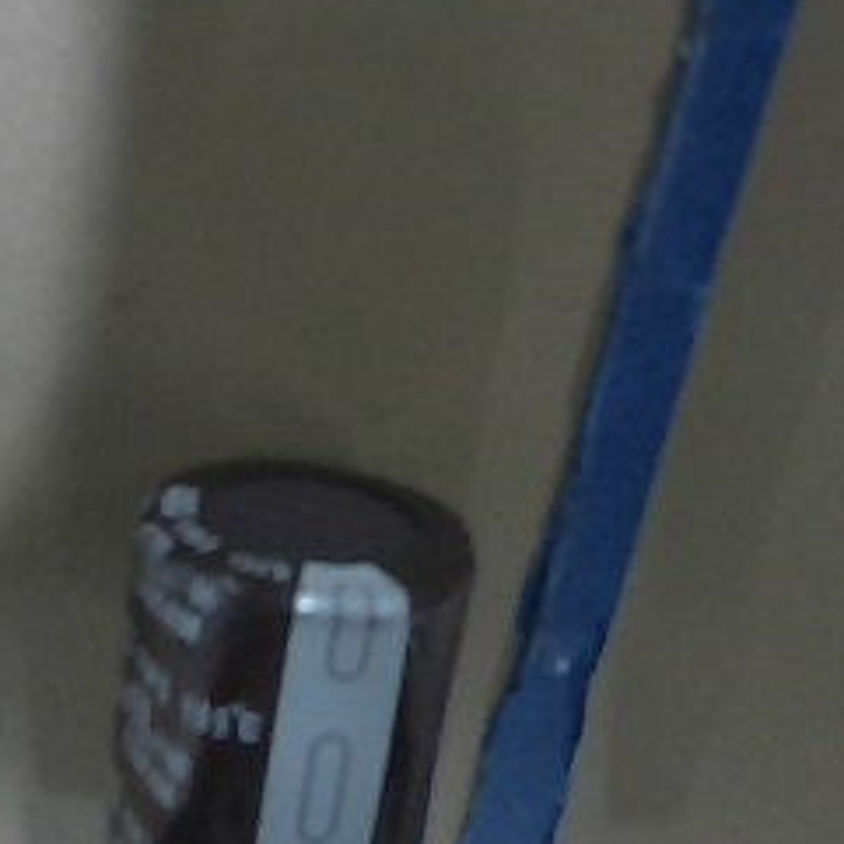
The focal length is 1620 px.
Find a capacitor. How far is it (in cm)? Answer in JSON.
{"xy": [302, 593], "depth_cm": 13.2}
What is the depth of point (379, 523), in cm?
14.5
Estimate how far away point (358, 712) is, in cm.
13.5
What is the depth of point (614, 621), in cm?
16.2
